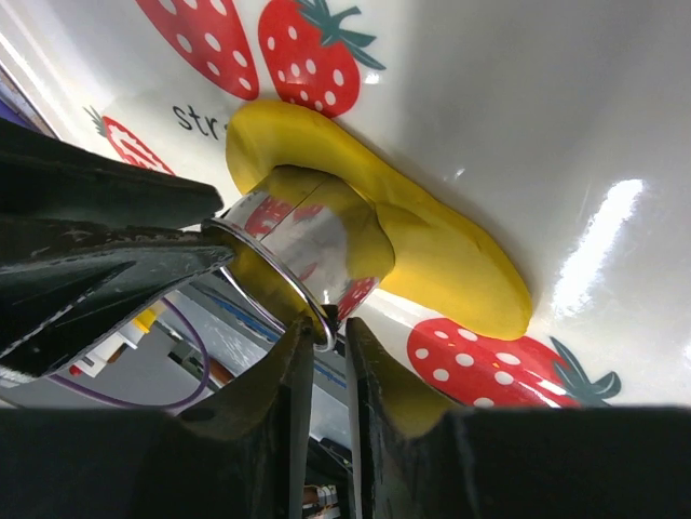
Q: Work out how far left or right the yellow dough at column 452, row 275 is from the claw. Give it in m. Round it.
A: 0.04 m to the right
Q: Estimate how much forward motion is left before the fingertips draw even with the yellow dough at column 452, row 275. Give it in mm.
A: 8 mm
